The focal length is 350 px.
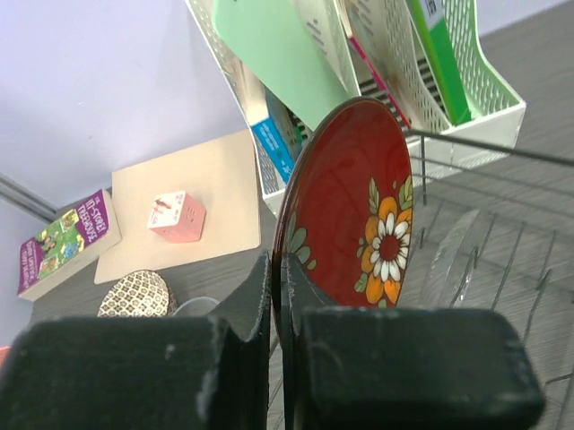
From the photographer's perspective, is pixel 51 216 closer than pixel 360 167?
No

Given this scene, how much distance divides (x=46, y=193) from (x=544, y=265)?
0.851m

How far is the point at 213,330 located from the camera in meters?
0.035

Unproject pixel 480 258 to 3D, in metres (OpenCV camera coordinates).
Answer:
(0.225, 0.049, 0.409)

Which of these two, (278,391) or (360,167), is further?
(278,391)

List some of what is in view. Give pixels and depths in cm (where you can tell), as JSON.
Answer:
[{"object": "black wire dish rack", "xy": [502, 269]}, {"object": "glossy red flower plate", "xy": [350, 206], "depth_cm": 20.2}]

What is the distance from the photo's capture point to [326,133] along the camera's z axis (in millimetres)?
162

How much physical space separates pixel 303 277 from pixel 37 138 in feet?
2.240

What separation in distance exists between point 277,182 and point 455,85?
0.815ft

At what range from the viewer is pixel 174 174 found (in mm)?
647

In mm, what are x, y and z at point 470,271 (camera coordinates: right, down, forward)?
(211, 63, 403)

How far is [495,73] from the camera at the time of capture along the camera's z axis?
42.4cm

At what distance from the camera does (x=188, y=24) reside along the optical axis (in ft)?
1.639

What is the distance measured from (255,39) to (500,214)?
0.348 m

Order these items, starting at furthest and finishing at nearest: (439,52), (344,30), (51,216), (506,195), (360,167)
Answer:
(51,216), (506,195), (344,30), (439,52), (360,167)

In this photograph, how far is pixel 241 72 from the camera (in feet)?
1.329

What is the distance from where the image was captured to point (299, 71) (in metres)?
0.388

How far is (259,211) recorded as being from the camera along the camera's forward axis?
55.1 centimetres
